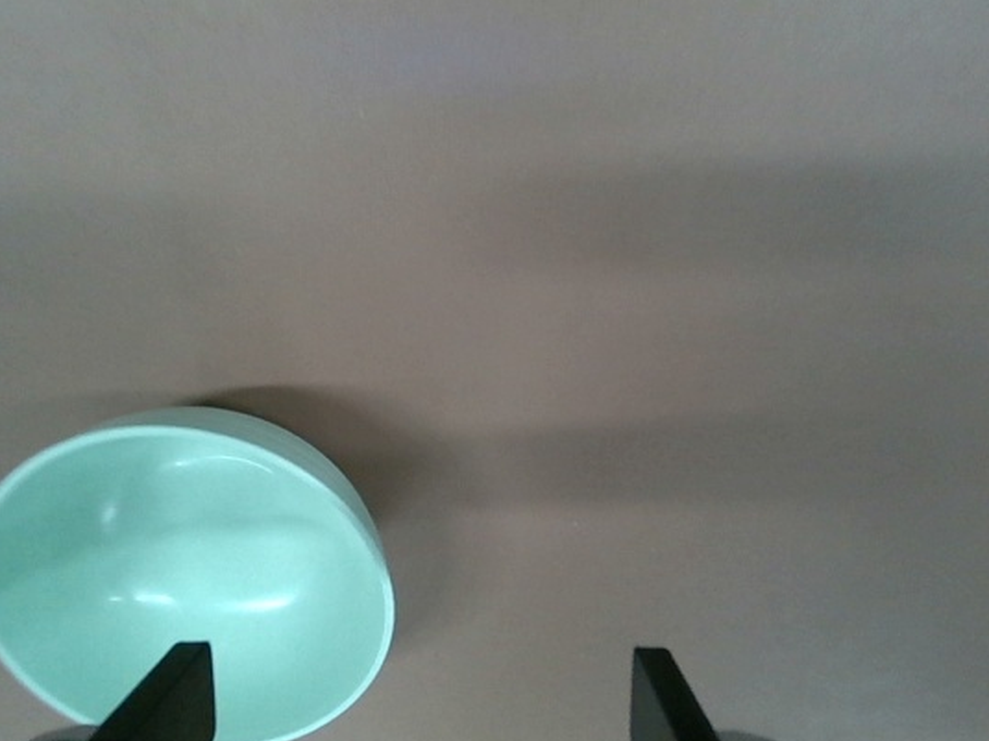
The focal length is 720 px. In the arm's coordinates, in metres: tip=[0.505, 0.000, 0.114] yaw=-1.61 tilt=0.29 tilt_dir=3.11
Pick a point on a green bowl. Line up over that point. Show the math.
Green bowl: at (169, 527)
Spot straight below the gripper: (442, 439)
Offset right in the picture ≈ -0.107 m
Offset up in the picture ≈ -0.034 m
Picture right, in the arm's axes = (cos(yaw), sin(yaw)) = (cos(-1.61), sin(-1.61)) = (-0.039, -0.999)
Picture up, in the arm's axes = (-sin(yaw), cos(yaw)) = (0.999, -0.039)
Move = offset right × picture right + offset up × picture up = -0.107 × (-0.039, -0.999) + (-0.034) × (0.999, -0.039) = (-0.030, 0.108) m
Goal = tip + move = (0.505, 0.000) + (-0.030, 0.108) = (0.475, 0.108) m
Distance to move = √((-0.030)² + 0.108²) = 0.112 m
Lined up before moving (within 0.02 m)? 0.112 ≥ 0.02, so no
